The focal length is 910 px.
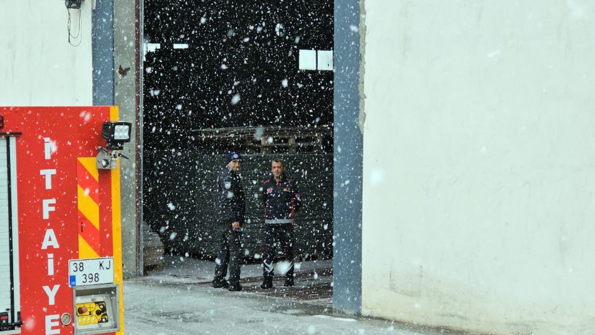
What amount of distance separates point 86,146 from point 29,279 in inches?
31.8

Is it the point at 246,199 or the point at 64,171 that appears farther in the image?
the point at 246,199

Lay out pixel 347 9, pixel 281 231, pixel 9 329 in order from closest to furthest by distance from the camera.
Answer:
pixel 9 329, pixel 347 9, pixel 281 231

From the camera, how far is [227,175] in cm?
1294

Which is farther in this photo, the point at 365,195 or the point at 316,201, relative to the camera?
the point at 316,201

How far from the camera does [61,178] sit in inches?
199

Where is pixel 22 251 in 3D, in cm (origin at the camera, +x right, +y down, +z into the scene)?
(-150, 46, 493)

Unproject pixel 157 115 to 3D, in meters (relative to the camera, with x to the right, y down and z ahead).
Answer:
(-3.12, -1.15, 20.12)

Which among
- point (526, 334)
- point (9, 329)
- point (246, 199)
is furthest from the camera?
point (246, 199)

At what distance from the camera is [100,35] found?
14.1 m

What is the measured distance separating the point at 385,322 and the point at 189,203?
7.75 meters

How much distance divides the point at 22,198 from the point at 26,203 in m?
0.03

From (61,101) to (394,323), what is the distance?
23.8 ft

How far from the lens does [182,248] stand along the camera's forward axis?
17614mm

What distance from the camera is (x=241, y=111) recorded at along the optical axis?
70.9ft

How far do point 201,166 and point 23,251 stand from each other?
1201 centimetres

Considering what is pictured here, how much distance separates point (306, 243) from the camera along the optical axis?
55.7 feet

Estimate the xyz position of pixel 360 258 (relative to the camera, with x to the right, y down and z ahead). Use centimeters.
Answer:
(75, 109, 1089)

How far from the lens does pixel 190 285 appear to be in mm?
13603

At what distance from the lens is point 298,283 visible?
45.6 feet

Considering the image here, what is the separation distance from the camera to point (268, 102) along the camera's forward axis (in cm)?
2218

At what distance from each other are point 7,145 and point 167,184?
1335 centimetres

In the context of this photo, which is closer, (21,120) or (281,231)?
(21,120)
